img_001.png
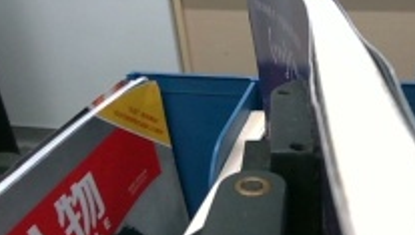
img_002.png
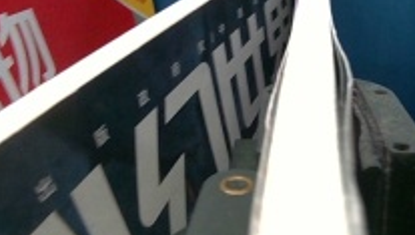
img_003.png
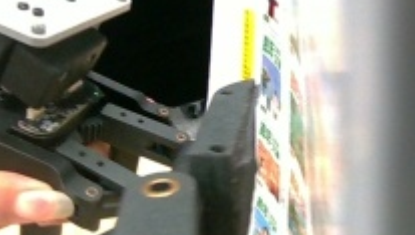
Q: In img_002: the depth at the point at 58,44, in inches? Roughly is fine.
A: 7 inches
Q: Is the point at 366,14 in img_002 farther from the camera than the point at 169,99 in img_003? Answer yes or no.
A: No
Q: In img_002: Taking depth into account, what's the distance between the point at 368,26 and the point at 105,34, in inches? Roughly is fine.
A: 5 inches
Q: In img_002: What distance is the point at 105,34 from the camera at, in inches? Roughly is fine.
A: 8 inches
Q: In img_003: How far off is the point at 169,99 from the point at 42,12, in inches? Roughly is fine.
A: 51 inches
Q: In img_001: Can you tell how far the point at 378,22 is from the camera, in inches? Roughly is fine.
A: 49 inches
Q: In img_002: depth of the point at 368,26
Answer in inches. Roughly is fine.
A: 8 inches
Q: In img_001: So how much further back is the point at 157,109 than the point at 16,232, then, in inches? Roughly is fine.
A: 3 inches
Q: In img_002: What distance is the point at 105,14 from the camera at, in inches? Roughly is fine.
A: 8 inches
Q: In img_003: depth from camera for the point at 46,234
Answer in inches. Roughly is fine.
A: 11 inches
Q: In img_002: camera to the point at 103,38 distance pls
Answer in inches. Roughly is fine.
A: 8 inches
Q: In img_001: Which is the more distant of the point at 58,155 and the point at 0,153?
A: The point at 0,153
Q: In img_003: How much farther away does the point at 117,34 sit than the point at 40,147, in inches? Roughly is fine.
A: 43 inches
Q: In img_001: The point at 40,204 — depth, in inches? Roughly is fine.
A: 8 inches
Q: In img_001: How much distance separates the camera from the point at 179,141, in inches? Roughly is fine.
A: 12 inches
